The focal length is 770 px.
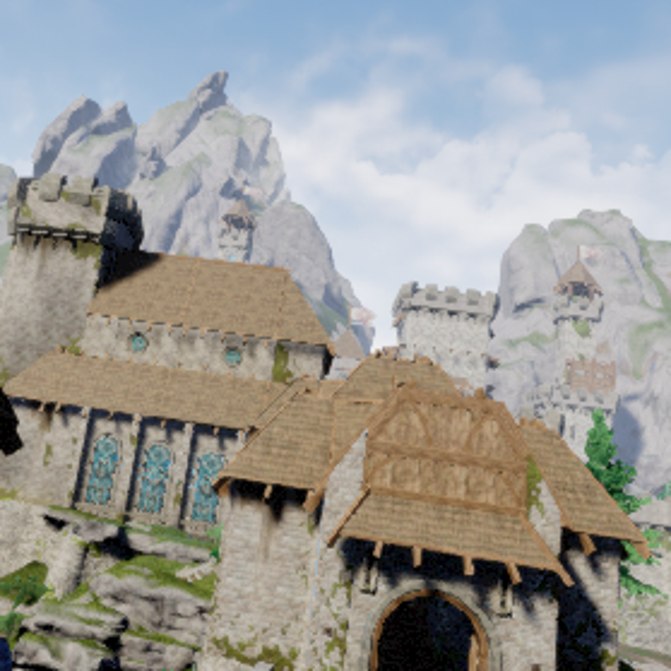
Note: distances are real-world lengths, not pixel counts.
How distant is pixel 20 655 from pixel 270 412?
59.5 ft

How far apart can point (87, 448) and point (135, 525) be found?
20.1 feet

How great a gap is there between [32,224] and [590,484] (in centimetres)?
3661

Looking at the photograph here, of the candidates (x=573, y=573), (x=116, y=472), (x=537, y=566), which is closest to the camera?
(x=537, y=566)

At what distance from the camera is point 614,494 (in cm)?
3504

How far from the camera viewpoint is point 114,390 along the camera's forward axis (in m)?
43.5

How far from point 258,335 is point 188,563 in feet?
49.4

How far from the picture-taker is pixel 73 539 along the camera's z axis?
36.3m

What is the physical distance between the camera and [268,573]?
24683 millimetres

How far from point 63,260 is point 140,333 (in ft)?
23.4

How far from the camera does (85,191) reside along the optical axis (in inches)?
1873

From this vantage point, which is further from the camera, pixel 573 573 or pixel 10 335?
pixel 10 335

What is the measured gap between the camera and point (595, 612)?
25286 millimetres

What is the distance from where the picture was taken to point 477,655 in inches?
882

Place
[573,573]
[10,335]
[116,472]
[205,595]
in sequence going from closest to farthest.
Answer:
1. [573,573]
2. [205,595]
3. [116,472]
4. [10,335]

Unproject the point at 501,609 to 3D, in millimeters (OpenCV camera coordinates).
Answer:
(4172, 7256, 22033)

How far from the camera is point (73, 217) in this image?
156 ft

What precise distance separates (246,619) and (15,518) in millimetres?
22199

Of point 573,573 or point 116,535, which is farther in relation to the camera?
point 116,535

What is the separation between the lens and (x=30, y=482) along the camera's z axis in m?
41.8

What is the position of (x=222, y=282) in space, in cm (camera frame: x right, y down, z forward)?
(-775, -352, 5006)

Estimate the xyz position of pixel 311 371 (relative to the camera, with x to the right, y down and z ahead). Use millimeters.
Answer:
(-1833, 2126, 47370)

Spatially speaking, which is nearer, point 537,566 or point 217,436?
point 537,566
